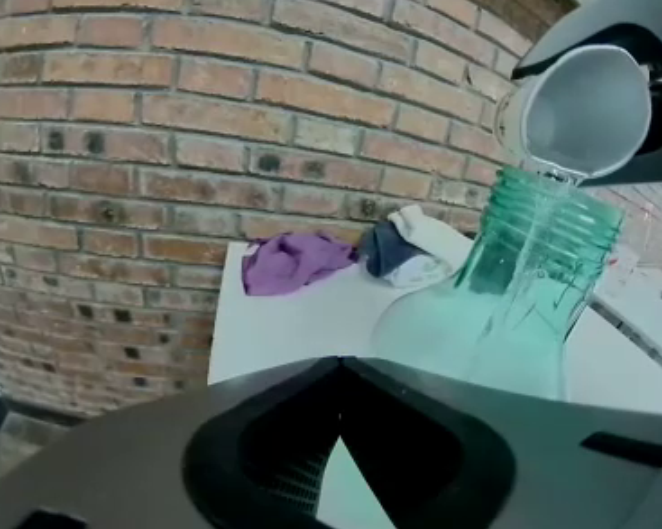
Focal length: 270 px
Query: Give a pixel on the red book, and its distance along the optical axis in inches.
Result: can't see any red book
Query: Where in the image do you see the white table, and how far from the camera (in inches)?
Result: (285,333), 12.9 inches
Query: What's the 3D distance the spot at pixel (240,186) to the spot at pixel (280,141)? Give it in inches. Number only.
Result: 3.9
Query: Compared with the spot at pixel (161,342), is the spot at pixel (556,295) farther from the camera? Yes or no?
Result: no
